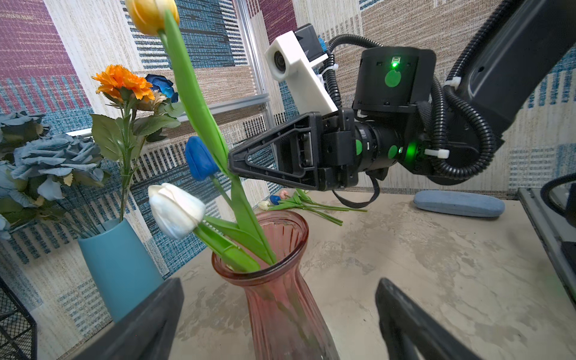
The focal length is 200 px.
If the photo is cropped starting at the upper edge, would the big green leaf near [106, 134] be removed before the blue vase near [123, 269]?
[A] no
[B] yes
[B] yes

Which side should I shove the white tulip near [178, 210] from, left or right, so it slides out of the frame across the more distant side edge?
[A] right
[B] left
[B] left

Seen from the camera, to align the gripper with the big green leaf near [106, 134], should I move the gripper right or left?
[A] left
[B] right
[A] left

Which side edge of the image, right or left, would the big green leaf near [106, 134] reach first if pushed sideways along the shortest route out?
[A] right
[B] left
[B] left

